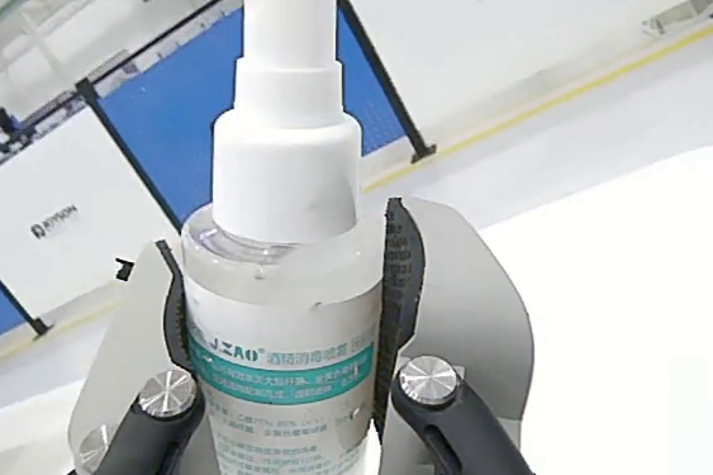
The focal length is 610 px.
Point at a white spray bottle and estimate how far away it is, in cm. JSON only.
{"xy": [285, 259], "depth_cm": 10.0}
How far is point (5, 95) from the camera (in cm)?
539.0
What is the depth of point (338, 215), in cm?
10.3
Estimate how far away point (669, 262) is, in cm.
28.7
